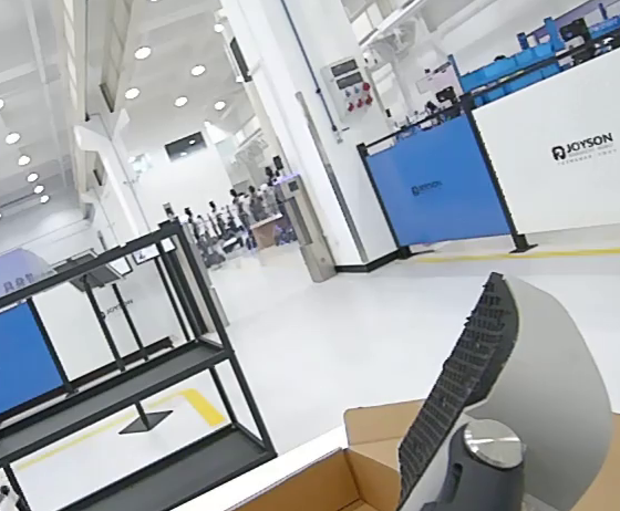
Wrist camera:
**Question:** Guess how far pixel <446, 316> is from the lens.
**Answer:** Approx. 3.08 meters

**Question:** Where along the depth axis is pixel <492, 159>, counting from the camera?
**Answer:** Approx. 3.92 meters

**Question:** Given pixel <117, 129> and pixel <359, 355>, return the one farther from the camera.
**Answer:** Pixel <117, 129>

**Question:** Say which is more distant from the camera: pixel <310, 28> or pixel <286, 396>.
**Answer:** Pixel <310, 28>

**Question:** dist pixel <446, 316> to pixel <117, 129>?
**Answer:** Approx. 4.19 meters

